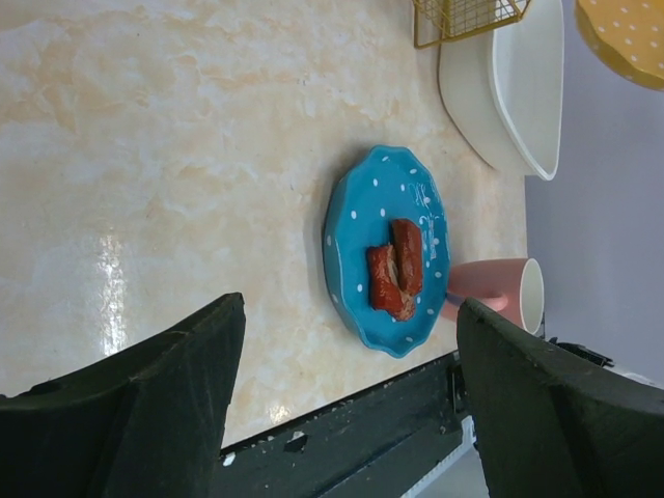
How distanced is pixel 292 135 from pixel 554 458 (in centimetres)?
31.0

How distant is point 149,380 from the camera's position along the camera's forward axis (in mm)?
82

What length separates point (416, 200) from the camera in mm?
473

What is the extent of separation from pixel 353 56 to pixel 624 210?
0.601 metres

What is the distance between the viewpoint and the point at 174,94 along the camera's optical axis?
275 millimetres

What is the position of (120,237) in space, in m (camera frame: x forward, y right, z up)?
(0.248, -0.115, 0.006)

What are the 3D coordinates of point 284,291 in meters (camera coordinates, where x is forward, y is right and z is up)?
(0.340, -0.035, -0.032)

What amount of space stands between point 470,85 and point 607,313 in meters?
0.523

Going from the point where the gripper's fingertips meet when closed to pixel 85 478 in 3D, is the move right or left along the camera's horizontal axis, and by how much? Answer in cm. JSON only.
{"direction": "left", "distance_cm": 4.0}

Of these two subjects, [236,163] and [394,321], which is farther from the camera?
[394,321]

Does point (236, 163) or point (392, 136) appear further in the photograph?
point (392, 136)

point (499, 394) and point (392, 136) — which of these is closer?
point (499, 394)

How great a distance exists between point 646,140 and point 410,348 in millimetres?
610

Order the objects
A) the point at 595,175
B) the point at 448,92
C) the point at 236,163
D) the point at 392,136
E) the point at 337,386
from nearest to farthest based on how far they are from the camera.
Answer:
the point at 236,163 < the point at 337,386 < the point at 392,136 < the point at 448,92 < the point at 595,175

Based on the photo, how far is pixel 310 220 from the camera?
0.363 m

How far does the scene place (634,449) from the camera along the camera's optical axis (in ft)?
0.180

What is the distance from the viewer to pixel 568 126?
80.5cm

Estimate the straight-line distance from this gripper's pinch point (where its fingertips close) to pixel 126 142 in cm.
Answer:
17.6

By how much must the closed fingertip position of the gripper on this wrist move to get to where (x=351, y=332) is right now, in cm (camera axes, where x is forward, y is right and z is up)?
(24.9, 1.2, -5.5)

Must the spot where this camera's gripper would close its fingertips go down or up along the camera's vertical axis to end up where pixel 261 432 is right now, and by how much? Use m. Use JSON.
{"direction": "down", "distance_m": 0.111}

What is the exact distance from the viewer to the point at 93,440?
0.209 feet

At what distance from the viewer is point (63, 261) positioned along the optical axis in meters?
0.226

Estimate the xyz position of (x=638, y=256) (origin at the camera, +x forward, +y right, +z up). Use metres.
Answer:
(0.739, 0.522, -0.013)

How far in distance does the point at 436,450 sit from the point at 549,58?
62.8cm

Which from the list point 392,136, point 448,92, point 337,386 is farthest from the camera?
point 448,92

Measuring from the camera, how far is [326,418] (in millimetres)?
369

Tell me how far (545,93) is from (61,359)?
29.11 inches
